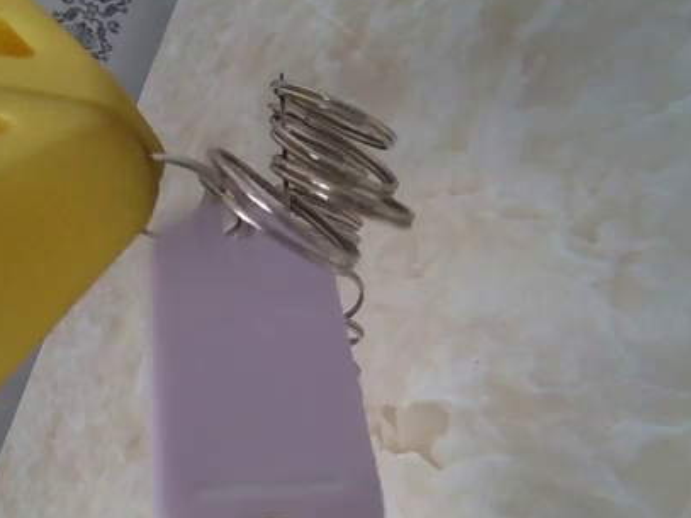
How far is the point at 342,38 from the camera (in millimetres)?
467

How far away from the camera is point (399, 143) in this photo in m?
0.381

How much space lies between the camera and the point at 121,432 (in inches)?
19.08

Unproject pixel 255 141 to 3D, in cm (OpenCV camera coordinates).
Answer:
(-6.7, -8.6, 50.2)

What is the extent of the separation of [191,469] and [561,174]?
0.854ft

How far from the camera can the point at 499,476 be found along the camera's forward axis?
25.8 centimetres

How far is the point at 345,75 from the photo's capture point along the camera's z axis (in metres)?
0.448

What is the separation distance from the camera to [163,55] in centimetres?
72.2

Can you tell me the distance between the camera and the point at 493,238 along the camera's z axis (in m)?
0.307

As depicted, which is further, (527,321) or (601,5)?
(601,5)

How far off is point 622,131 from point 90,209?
0.258 meters

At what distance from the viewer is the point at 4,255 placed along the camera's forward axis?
0.209 ft

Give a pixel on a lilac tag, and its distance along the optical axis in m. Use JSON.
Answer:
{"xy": [255, 403], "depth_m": 0.070}

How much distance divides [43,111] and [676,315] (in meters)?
0.228

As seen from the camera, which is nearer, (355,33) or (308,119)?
(308,119)

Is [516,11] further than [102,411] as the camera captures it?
No

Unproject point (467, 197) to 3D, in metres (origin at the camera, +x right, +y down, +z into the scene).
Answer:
(0.057, -0.028, 0.328)

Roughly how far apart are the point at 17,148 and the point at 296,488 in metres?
0.042
